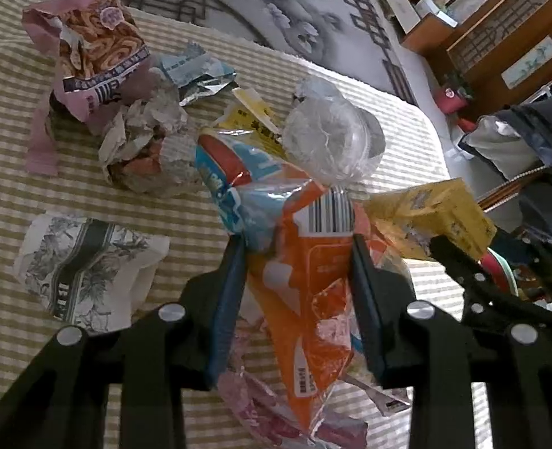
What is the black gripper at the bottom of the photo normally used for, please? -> Grasping and holding objects.
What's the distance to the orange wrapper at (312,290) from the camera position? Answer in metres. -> I'd say 0.116 m.
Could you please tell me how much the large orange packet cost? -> Sorry, the photo can't show that.
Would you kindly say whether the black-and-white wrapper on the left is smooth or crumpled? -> It's crumpled.
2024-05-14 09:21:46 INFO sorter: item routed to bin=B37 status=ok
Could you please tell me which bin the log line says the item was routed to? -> B37
